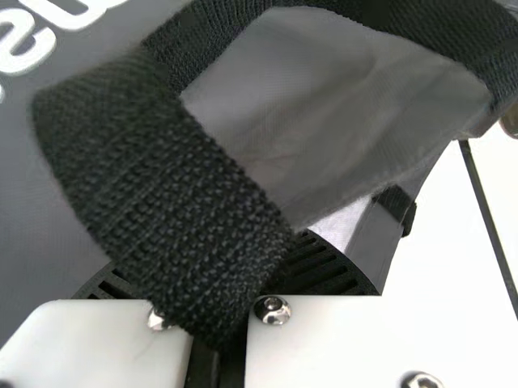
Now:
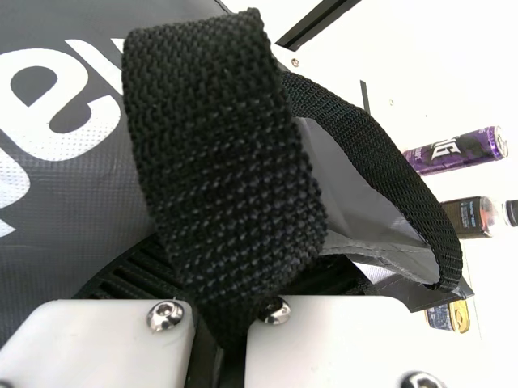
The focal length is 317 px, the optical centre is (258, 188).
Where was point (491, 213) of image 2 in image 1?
out of view
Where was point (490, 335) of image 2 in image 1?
out of view
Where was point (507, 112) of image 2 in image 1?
out of view
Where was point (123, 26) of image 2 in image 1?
out of view
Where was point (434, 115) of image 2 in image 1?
out of view
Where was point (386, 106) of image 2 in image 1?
out of view
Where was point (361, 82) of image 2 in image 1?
out of view
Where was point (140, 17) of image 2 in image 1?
out of view
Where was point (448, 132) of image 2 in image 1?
out of view
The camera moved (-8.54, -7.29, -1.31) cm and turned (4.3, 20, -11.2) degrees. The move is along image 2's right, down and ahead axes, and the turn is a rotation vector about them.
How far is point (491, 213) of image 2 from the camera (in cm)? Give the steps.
In image 1: out of view, so can't triangulate
Depth by eye ≈ 45.7 cm
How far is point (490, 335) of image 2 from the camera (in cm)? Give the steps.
In image 1: out of view, so can't triangulate
Depth by eye ≈ 61.9 cm
